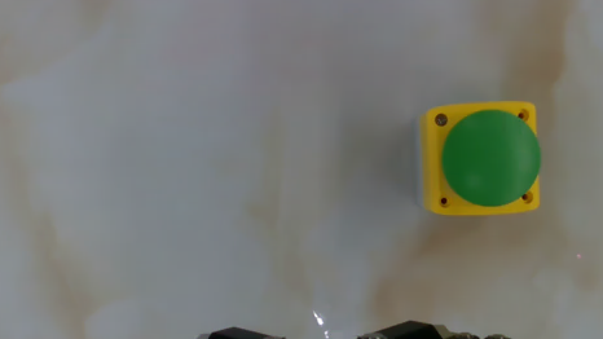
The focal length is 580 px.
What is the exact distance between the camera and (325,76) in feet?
1.442

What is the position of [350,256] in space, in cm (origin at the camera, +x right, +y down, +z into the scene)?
(3.7, 6.6, 43.8)

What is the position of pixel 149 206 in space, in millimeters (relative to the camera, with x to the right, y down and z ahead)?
(-113, 28, 442)

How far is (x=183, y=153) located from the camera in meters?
0.442

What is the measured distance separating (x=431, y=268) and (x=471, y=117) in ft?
0.438

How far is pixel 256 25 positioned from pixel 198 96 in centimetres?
6.9

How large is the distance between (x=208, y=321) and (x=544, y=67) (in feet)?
1.037

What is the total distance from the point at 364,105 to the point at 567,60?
0.514 feet

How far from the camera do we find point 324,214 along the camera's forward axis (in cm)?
43.9

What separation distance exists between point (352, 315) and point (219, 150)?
159 mm

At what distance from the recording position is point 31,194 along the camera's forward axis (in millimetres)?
444

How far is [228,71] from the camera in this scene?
0.441m

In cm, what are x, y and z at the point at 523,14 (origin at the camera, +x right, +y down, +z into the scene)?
(16.7, -11.6, 43.6)

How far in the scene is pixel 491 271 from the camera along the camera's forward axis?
0.436m

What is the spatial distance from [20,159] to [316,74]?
0.229m

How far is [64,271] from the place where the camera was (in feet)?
1.455

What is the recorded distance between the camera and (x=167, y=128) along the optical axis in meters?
0.442

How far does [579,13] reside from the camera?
0.435 m
